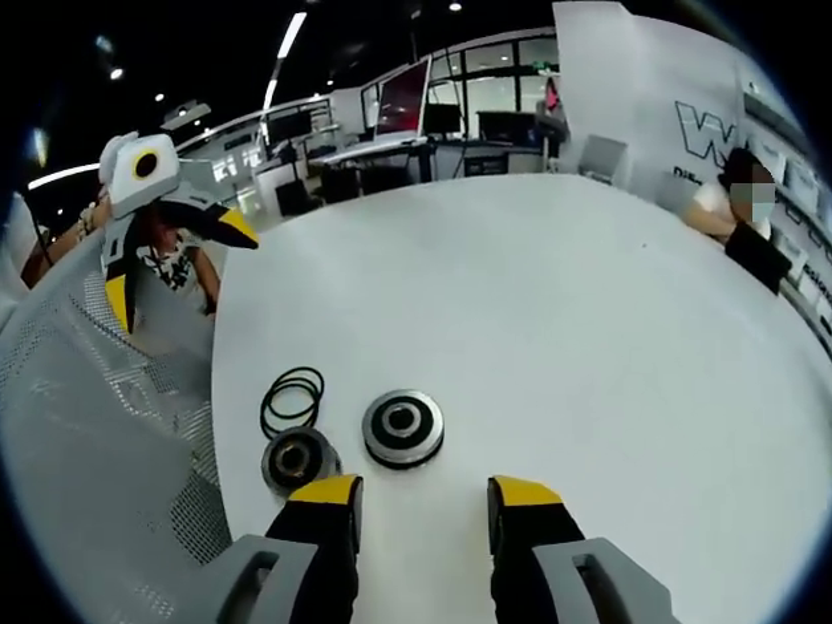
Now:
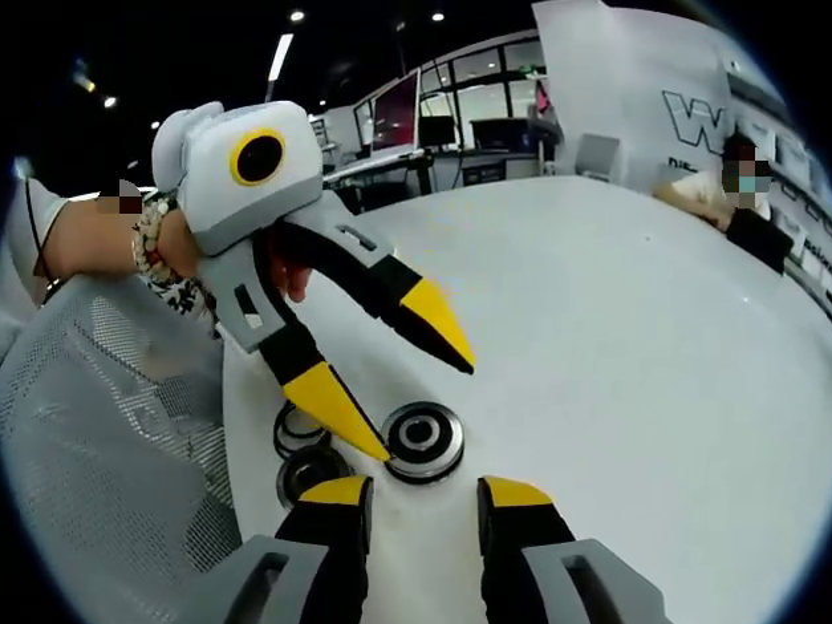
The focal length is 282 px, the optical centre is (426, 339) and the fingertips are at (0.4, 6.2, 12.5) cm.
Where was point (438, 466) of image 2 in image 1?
[418, 453]
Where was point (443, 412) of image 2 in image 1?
[425, 400]
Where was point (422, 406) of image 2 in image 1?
[405, 394]
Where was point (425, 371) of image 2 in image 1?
[409, 357]
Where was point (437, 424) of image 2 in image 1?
[418, 411]
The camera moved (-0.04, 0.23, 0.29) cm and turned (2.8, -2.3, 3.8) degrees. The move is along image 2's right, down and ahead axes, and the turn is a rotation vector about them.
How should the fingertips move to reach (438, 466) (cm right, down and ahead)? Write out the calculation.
Match in image 1: (418, 453)
Lens distortion: small
Corrected for the turn = (418, 453) rotated by (-2.8, 2.3, -3.8) degrees = (437, 469)
Disparity in y = 469 - 466 = 3 px, too small to triangulate
Depth by eye ~ 12.1 cm
Right of the camera ~ 0.6 cm
Down from the camera ~ 5.9 cm
From the fingertips = (right, down, depth) - fingertips = (0.6, 5.9, 12.1) - (0.4, 6.2, 12.5) = (0.2, -0.3, -0.4) cm
If I closed now, would that point be between the fingertips? yes
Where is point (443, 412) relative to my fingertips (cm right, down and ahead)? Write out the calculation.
Match in image 1: (425, 400)
Lens distortion: small
Corrected for the turn = (425, 400) rotated by (-2.8, 2.3, -3.8) degrees = (441, 414)
Disparity in x = 441 - 443 = -2 px, too small to triangulate
Depth by eye ~ 14.0 cm
Right of the camera = (x - centre x) * depth / focal length = (443 - 426) * 14.0 / 282 = 0.8 cm
Down from the camera = (y - centre y) * depth / focal length = (412 - 339) * 14.0 / 282 = 3.6 cm
From the fingertips = (right, down, depth) - fingertips = (0.8, 3.6, 14.0) - (0.4, 6.2, 12.5) = (0.4, -2.6, 1.5) cm
If I closed now, would that point be between the fingertips? no
